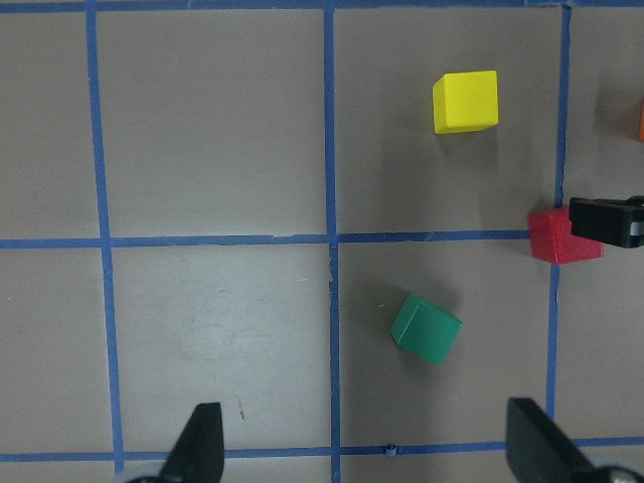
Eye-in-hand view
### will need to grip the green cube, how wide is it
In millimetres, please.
62 mm

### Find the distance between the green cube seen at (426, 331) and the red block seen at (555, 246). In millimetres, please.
150 mm

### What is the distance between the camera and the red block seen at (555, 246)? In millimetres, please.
450 mm

